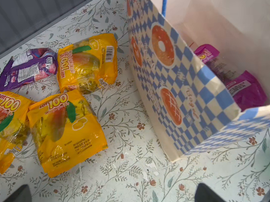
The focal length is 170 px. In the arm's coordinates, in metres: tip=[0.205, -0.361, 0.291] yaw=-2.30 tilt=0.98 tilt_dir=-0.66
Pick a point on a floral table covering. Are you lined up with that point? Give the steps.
Floral table covering: at (119, 155)
Spot straight below the gripper: (124, 197)
Offset right in the picture ≈ -0.008 m
Offset up in the picture ≈ 0.077 m
Picture right, in the arm's axes = (cos(yaw), sin(yaw)) = (cos(-2.30), sin(-2.30)) = (-0.666, -0.746)
Picture up, in the arm's axes = (-sin(yaw), cos(yaw)) = (0.746, -0.666)
Move = offset right × picture right + offset up × picture up = -0.008 × (-0.666, -0.746) + 0.077 × (0.746, -0.666) = (0.063, -0.045) m
New position = tip + move = (0.205, -0.361) + (0.063, -0.045) = (0.268, -0.406) m
Length of the move = √(0.063² + (-0.045)²) = 0.077 m
Lined up (within 0.02 m)? 0.077 ≥ 0.02, so no
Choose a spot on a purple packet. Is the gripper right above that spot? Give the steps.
Purple packet: at (29, 69)
Spot straight below the gripper: (124, 197)
Offset right in the picture ≈ -0.241 m
Offset up in the picture ≈ 0.285 m
Picture right, in the arm's axes = (cos(yaw), sin(yaw)) = (cos(-2.30), sin(-2.30)) = (-0.666, -0.746)
Picture up, in the arm's axes = (-sin(yaw), cos(yaw)) = (0.746, -0.666)
Move = offset right × picture right + offset up × picture up = -0.241 × (-0.666, -0.746) + 0.285 × (0.746, -0.666) = (0.373, -0.010) m
New position = tip + move = (0.205, -0.361) + (0.373, -0.010) = (0.578, -0.371) m
Length of the move = √(0.373² + (-0.010)²) = 0.373 m
Lined up (within 0.02 m)? 0.373 ≥ 0.02, so no
